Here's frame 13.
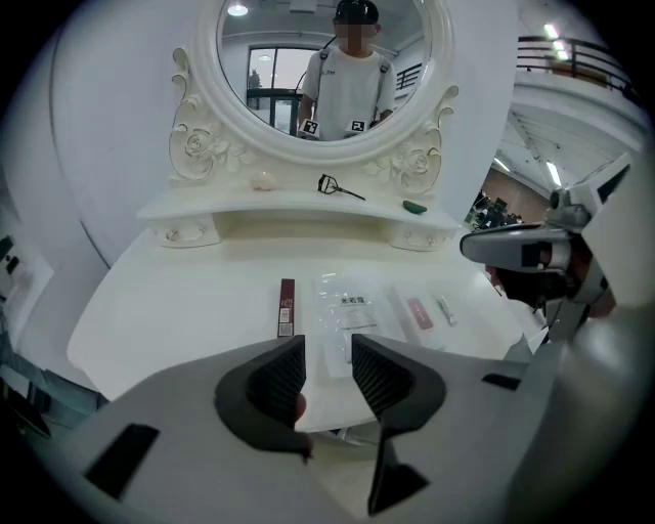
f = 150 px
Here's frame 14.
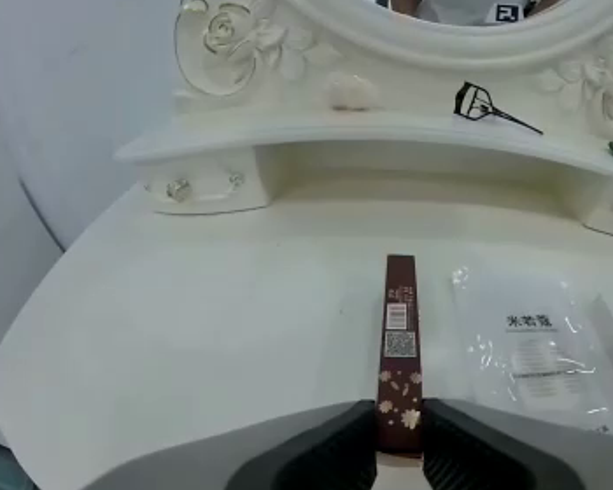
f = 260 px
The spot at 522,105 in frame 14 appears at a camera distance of 9 inches.
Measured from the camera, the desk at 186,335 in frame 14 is 8 inches away.
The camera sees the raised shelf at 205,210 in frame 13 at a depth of 9 inches.
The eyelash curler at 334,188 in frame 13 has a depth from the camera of 12 inches.
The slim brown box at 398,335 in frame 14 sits 5 inches from the camera.
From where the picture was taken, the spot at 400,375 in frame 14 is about 4 inches away.
